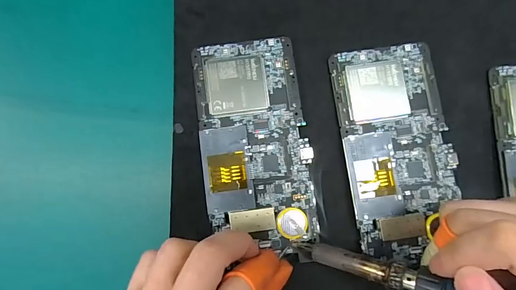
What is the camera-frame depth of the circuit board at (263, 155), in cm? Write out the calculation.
Edge pixels: (250, 40), (273, 249)
Actual size across the view ≈ 14.4 cm
Size in the image = √((273 − 250)² + (249 − 40)²) = 210 px
Focal length ≈ 330 px
Depth = focal length × actual size / size in the image = 330 × 14.4 / 210 = 22.6 cm
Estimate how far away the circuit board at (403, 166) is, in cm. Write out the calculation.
Edge pixels: (376, 48), (414, 263)
Actual size across the view ≈ 15.0 cm
Size in the image = √((414 − 376)² + (263 − 48)²) = 218 px
Depth = focal length × actual size / size in the image = 330 × 15.0 / 218 = 22.7 cm
